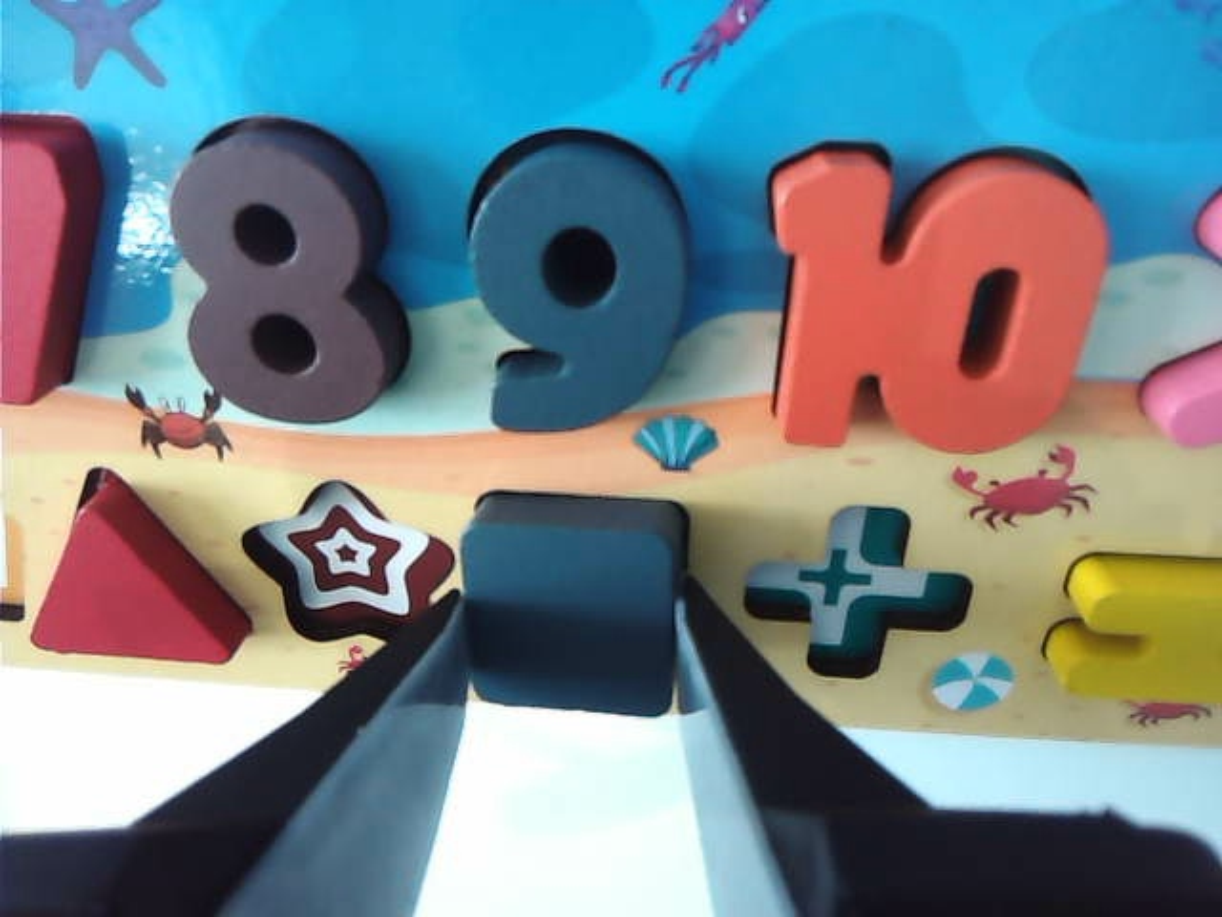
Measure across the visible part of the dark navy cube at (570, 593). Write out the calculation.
True span: about 3.1 cm
Edges: (561, 710), (578, 495)
Span in the image = sqrt((578 - 561)^2 + (710 - 495)^2) = 216 px
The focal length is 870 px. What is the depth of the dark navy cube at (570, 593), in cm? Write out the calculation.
Depth = focal length * true span / span in the image = 870 * 3.1 / 216 = 12.5 cm
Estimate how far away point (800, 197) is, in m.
0.103
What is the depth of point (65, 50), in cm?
10.8
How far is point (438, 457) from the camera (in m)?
0.134
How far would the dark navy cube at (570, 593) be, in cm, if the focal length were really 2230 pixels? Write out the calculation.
Depth = focal length * true span / span in the image = 2230 * 3.1 / 216 = 32.0 cm
